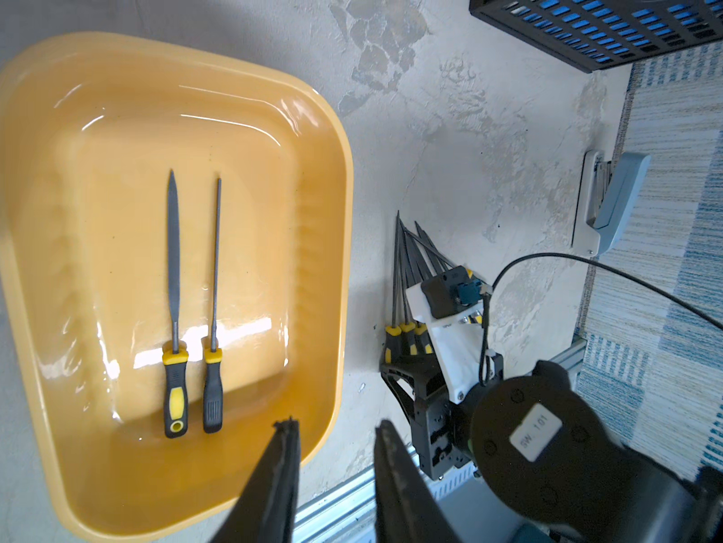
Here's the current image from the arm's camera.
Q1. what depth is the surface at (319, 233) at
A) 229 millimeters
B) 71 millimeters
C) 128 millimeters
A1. A

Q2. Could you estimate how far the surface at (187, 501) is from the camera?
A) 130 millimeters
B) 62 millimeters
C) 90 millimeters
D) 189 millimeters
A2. D

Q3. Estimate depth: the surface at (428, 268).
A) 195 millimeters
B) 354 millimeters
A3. B

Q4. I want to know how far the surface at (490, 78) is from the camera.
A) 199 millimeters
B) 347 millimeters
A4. B

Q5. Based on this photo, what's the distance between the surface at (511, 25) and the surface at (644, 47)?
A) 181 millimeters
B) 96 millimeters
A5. A

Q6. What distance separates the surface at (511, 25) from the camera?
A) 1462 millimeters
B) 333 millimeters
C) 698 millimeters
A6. B

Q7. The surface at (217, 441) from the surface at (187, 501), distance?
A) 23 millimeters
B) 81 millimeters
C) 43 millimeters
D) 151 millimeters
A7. C

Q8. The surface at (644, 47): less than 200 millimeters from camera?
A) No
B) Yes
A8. A

